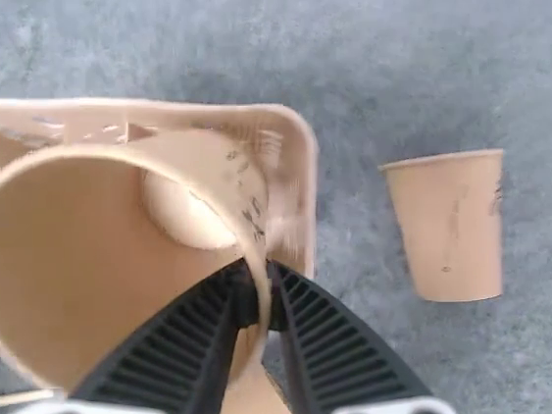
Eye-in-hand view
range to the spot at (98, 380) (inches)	3.3
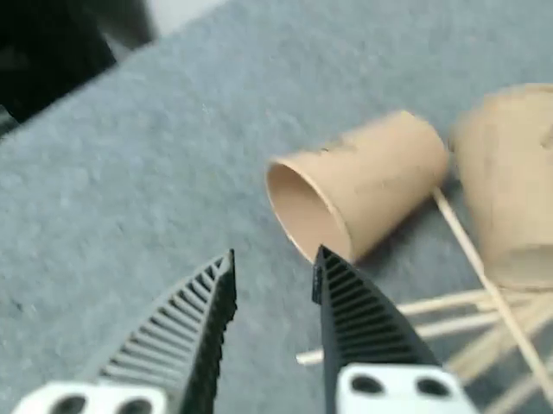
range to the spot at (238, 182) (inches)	10.7
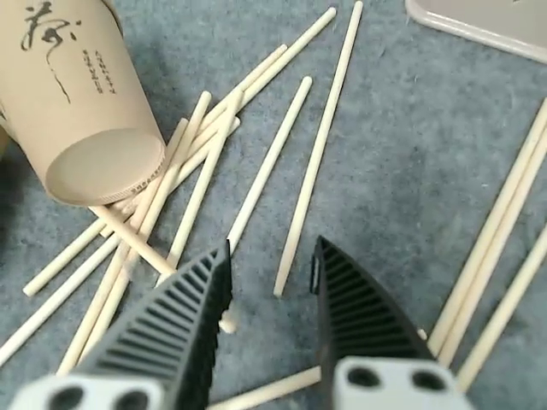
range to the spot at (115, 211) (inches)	7.6
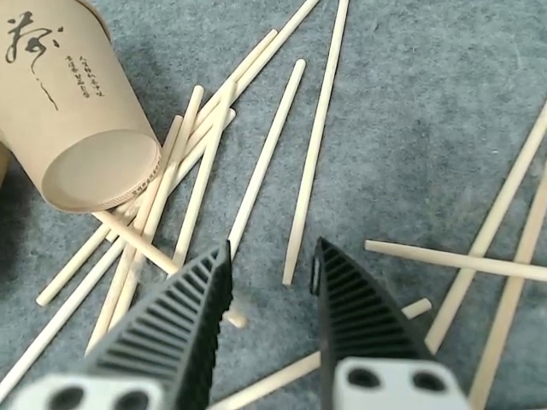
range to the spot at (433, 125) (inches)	7.7
